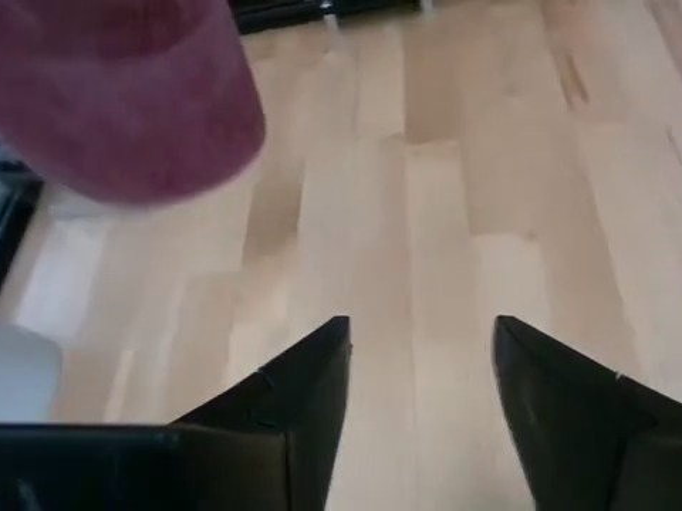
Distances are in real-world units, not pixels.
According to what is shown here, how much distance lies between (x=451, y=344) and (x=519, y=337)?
0.23m

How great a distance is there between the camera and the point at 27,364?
366 mm

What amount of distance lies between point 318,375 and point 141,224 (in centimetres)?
41.7

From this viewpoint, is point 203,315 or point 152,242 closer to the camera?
point 203,315

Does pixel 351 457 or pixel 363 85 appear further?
pixel 363 85

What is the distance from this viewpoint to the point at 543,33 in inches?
16.91

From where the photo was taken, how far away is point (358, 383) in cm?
31.6

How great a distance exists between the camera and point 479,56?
437 mm

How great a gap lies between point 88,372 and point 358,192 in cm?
26.3

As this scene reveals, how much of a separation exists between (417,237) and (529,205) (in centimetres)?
9.0

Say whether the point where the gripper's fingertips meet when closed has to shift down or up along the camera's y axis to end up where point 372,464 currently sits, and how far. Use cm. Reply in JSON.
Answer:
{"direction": "down", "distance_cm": 11.2}

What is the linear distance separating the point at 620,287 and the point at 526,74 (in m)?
0.22

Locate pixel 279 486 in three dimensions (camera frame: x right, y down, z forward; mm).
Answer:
(-8, 29, 58)

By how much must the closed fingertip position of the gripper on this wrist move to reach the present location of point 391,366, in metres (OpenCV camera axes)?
(0.016, 0.057, 0.207)

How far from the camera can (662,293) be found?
285 millimetres

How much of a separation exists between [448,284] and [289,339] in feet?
0.41

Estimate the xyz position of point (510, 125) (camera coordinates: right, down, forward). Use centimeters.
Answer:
(14.6, -11.2, 38.6)

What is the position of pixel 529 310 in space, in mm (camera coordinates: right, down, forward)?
(129, 38, 306)

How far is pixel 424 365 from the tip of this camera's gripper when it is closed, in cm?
21.1

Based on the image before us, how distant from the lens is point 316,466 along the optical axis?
0.08m

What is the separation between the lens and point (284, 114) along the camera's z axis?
470 mm

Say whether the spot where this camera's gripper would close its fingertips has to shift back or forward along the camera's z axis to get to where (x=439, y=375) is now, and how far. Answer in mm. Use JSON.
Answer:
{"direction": "forward", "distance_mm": 194}

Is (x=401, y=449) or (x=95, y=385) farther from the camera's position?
(x=95, y=385)

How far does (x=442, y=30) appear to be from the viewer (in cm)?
46.9

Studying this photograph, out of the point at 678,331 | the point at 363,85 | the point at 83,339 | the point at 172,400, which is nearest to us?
the point at 678,331

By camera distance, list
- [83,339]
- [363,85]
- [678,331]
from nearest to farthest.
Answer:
1. [678,331]
2. [83,339]
3. [363,85]

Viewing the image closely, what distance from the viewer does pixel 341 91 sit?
0.46 meters
